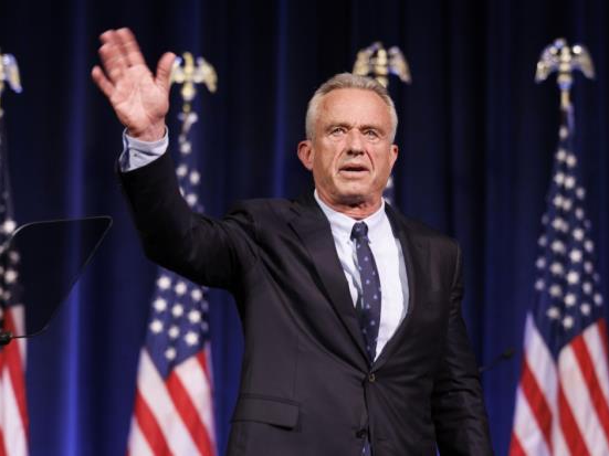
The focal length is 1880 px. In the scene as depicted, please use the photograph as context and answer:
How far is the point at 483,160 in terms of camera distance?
9.01 meters

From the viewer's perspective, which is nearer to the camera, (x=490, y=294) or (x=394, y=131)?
(x=394, y=131)

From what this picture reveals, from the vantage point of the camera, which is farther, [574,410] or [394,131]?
[574,410]

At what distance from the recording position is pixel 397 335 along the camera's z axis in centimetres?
335

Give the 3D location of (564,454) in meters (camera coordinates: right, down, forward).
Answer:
(1.15, 1.00, 8.29)

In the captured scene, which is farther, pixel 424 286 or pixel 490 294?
pixel 490 294

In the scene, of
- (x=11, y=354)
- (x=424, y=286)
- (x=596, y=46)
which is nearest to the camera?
(x=424, y=286)

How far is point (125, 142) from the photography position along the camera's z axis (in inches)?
116

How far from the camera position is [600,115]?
8948 mm

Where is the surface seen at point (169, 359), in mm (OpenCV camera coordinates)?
(-567, 553, 7901)

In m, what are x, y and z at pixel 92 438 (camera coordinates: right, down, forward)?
(-0.91, 0.90, 8.01)

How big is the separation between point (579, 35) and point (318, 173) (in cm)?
554

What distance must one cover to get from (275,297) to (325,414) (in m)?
0.25

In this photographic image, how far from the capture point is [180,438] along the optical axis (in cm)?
780

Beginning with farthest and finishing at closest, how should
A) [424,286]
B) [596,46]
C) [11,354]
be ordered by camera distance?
[596,46] > [11,354] > [424,286]

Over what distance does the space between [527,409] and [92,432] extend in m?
1.94

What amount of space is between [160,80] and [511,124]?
619 centimetres

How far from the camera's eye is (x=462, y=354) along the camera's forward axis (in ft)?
12.3

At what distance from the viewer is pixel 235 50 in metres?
8.66

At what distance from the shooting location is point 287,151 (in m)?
8.50

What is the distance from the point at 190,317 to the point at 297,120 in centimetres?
116

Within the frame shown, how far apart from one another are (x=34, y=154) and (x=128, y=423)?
123cm

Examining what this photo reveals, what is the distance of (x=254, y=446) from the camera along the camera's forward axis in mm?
3143
